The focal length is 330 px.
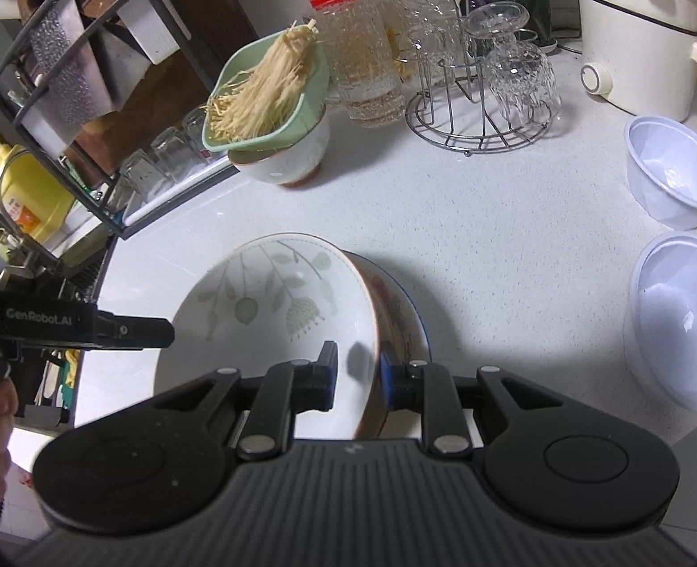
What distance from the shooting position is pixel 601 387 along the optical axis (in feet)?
0.503

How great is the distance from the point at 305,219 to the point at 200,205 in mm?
188

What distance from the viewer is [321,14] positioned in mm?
312

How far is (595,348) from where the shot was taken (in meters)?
0.166

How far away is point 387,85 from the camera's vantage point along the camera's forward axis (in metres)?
0.318

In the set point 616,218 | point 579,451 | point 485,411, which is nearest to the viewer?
point 579,451

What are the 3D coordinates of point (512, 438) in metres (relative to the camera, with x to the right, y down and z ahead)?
(0.032, 0.031, 0.054)

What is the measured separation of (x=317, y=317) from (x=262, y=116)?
0.197m

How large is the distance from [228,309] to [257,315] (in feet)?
0.102

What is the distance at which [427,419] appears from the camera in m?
0.066

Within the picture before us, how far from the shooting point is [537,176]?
0.245 m

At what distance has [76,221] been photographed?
608 millimetres

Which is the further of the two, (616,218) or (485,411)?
(616,218)

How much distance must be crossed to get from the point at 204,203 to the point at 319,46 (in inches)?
10.11

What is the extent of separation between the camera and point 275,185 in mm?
362

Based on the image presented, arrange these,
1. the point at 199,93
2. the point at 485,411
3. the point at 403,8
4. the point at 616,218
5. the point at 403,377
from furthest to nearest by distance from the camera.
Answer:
1. the point at 199,93
2. the point at 403,8
3. the point at 616,218
4. the point at 403,377
5. the point at 485,411

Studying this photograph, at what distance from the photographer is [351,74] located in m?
0.304

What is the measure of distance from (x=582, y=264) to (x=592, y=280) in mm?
15

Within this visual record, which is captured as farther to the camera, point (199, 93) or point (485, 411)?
point (199, 93)

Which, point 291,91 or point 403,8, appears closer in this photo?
point 291,91

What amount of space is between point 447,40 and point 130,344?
37.9cm

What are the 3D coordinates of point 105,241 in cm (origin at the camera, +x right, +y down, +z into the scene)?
(-46.0, -7.2, 49.6)

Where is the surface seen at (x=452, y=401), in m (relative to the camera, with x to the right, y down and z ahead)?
(0.025, 0.028, 0.073)
